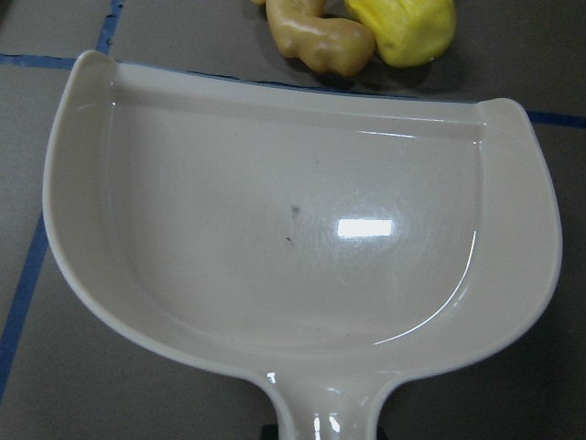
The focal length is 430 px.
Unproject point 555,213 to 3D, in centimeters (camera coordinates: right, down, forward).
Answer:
(12.9, -0.5, 20.9)

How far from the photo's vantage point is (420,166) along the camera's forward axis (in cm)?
24.9

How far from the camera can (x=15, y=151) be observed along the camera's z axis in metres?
0.270

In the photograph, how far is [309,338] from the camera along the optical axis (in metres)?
0.209

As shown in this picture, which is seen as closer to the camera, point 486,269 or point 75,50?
point 486,269

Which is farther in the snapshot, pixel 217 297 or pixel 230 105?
pixel 230 105

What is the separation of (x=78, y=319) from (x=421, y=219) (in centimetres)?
19.9

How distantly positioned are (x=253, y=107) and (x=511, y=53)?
0.214 meters

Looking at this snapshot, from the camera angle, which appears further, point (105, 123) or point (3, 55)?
point (3, 55)

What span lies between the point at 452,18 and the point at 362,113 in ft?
0.326

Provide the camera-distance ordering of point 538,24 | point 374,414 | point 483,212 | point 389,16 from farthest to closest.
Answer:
1. point 538,24
2. point 389,16
3. point 483,212
4. point 374,414

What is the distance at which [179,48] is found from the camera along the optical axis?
307 millimetres

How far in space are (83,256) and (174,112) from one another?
3.94 inches

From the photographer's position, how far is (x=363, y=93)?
0.303 metres

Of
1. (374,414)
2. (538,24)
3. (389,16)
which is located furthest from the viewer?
(538,24)

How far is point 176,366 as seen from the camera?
0.231m

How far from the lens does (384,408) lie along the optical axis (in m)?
0.230

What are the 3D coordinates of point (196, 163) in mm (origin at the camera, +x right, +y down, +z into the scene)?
(-54, -33, 238)

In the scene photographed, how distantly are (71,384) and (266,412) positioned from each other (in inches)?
4.11

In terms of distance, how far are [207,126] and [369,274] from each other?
125mm

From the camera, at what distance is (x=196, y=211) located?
8.99 inches

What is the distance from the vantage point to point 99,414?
221 millimetres

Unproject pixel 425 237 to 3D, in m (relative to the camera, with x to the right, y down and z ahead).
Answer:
(0.072, 0.008, 0.233)
